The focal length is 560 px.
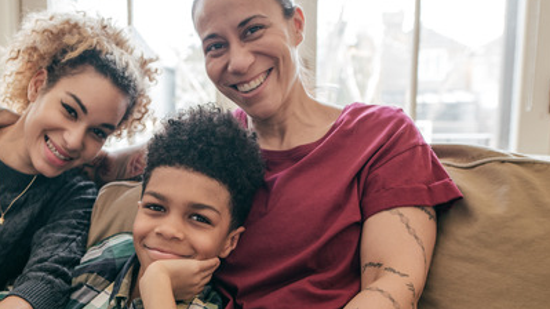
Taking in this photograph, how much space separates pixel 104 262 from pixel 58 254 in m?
0.09

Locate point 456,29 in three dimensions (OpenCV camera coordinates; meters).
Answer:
(0.52, -0.36, 1.81)

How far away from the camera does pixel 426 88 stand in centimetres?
182

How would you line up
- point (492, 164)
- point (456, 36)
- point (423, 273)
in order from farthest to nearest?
point (456, 36) > point (492, 164) > point (423, 273)

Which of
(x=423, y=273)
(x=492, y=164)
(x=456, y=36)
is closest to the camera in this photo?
(x=423, y=273)

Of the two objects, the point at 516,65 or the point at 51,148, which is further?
the point at 516,65

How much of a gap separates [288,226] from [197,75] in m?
1.02

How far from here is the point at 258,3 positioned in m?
1.12

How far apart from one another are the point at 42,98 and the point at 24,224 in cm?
27

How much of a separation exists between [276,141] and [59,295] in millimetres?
524

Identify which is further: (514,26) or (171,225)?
(514,26)

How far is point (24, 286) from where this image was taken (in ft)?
3.11

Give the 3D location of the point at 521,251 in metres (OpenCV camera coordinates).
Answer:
(0.41, 0.17, 1.03)

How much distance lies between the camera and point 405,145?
1.04m

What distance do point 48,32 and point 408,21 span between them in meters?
1.08

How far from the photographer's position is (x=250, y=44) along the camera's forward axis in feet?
3.65

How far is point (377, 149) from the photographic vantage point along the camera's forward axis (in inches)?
40.9

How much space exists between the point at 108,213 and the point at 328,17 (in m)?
1.00

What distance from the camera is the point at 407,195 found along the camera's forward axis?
985mm

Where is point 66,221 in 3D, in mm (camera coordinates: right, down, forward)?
(-434, 138, 1108)

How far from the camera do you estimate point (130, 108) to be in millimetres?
1251

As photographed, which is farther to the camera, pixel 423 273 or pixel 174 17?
pixel 174 17

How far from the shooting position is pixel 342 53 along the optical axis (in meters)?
1.83
